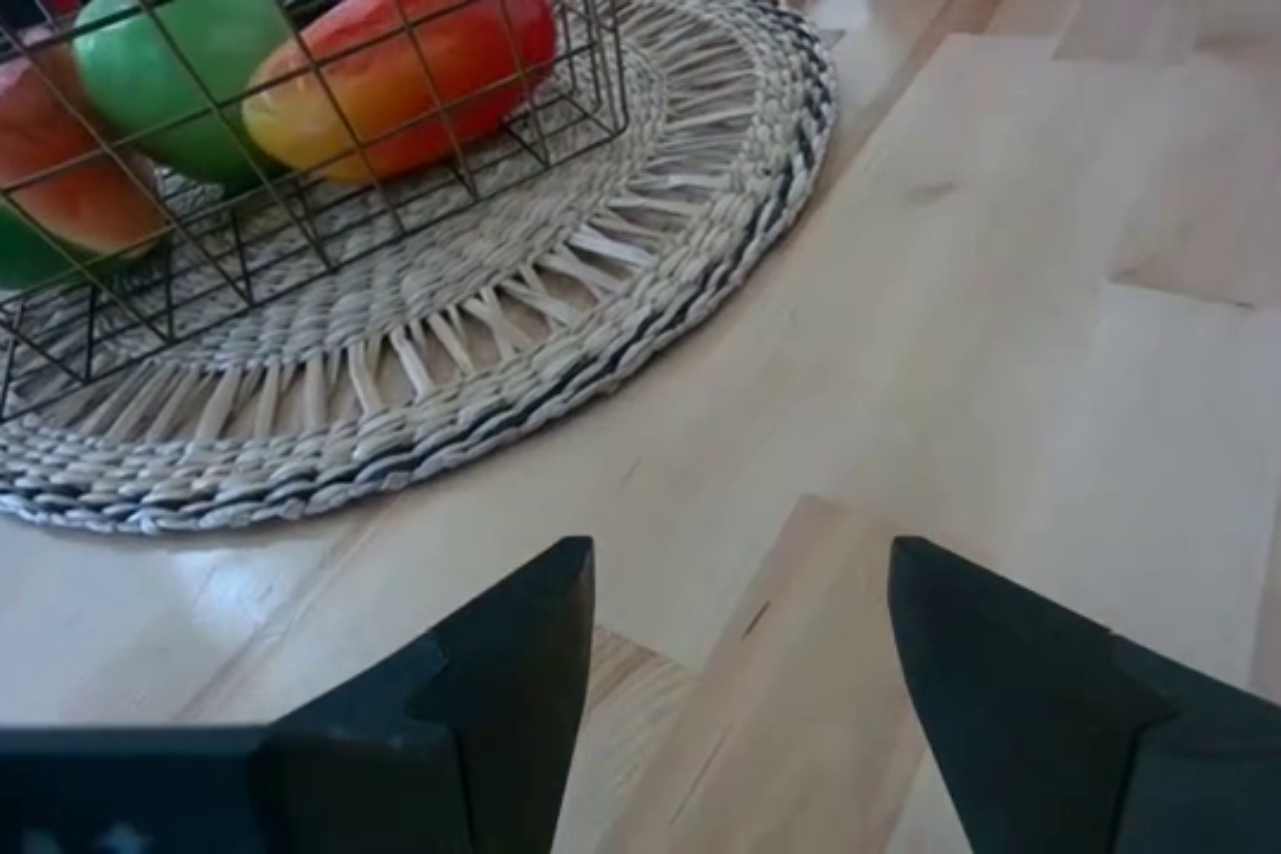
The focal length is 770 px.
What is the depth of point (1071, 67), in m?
0.271
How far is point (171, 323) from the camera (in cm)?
24.9
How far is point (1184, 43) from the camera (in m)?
0.267
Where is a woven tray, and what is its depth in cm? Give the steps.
Position in the image: (416, 359)
Opposite edges: (43, 524), (831, 76)
Span in the image = sqrt((831 - 43)^2 + (524 - 76)^2) = 906 px
Real span: about 27.7 cm
Distance from the camera = focal length * real span / span in the image = 770 * 27.7 / 906 = 23.5 cm
